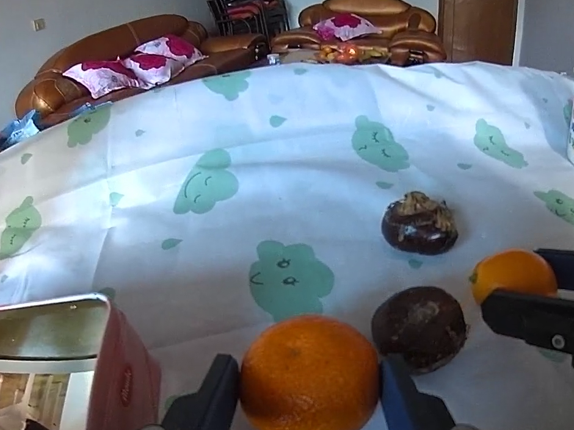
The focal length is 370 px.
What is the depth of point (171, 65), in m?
2.23
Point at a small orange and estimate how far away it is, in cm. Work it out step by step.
Location: (310, 374)
Edges: (240, 382), (378, 382)
Apparent size = 378 - 240 = 138 px
True size: about 4.3 cm
Distance = focal length * true size / apparent size = 370 * 4.3 / 138 = 11.5 cm
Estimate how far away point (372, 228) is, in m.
0.23
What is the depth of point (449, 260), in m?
0.20
